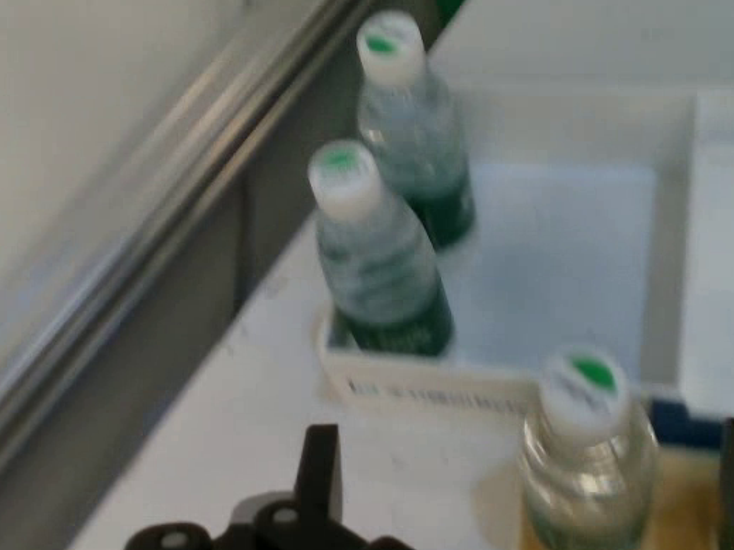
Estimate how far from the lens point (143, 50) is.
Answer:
The depth is 635 mm.
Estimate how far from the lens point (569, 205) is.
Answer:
The depth is 589 mm.
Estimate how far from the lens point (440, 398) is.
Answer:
The depth is 487 mm.
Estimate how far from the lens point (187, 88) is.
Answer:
The depth is 683 mm.
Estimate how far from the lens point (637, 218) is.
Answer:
The depth is 572 mm.
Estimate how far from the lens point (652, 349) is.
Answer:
The depth is 517 mm.
